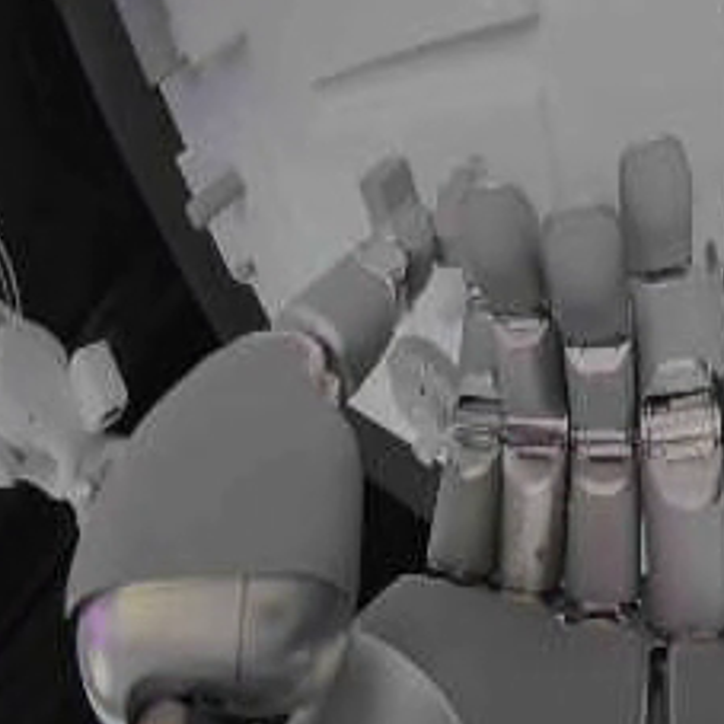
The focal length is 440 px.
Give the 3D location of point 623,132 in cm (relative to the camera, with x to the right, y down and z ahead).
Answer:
(6.9, -4.9, 9.7)

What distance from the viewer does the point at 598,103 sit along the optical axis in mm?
98

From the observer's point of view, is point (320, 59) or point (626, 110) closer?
point (626, 110)

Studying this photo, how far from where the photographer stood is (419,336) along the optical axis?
229mm

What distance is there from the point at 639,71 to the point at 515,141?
0.04m

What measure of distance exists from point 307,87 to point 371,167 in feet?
0.15

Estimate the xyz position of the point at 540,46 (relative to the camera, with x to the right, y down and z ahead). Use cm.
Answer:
(4.8, -7.0, 10.1)

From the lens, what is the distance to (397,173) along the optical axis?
15.0 cm

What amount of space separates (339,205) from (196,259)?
0.37 m

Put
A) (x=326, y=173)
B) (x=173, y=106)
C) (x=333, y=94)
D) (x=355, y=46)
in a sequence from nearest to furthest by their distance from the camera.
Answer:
1. (x=355, y=46)
2. (x=333, y=94)
3. (x=326, y=173)
4. (x=173, y=106)

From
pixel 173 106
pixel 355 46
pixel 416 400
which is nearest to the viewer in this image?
pixel 355 46

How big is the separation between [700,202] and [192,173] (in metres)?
0.34

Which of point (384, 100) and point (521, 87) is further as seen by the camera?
point (384, 100)

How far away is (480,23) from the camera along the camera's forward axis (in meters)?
0.10

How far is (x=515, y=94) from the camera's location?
10.7 centimetres

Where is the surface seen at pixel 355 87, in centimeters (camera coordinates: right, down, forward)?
(-0.4, -8.7, 16.2)

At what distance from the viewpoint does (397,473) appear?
39.9 centimetres

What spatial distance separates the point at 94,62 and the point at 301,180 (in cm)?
43.7

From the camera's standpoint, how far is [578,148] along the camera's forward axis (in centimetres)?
11.0

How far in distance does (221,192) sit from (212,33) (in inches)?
3.09

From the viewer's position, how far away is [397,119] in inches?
5.69

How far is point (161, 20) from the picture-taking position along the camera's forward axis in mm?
219
